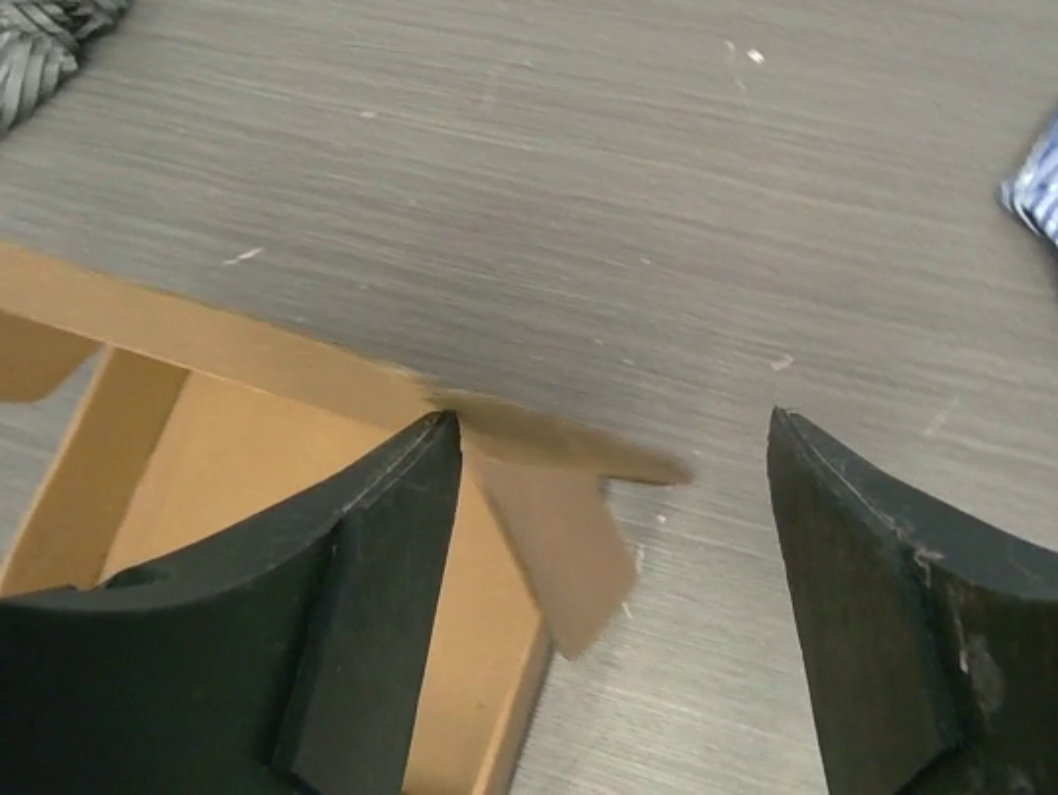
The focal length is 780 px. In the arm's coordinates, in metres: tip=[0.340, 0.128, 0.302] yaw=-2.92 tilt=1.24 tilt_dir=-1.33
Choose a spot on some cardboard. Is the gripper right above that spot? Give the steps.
Cardboard: at (217, 412)
Spot straight below the gripper: (643, 554)
Offset right in the image ≈ -0.249 m
Offset up in the image ≈ 0.081 m
Image right, in the arm's axes = (cos(yaw), sin(yaw)) = (cos(-2.92), sin(-2.92)) = (-0.976, -0.220)
Image up, in the arm's axes = (-sin(yaw), cos(yaw)) = (0.220, -0.976)
Move = offset right × image right + offset up × image up = -0.249 × (-0.976, -0.220) + 0.081 × (0.220, -0.976) = (0.261, -0.024) m
Goal = tip + move = (0.340, 0.128) + (0.261, -0.024) = (0.601, 0.104) m
Distance to move = √(0.261² + (-0.024)²) = 0.262 m
Lined up (within 0.02 m)? 0.262 ≥ 0.02, so no
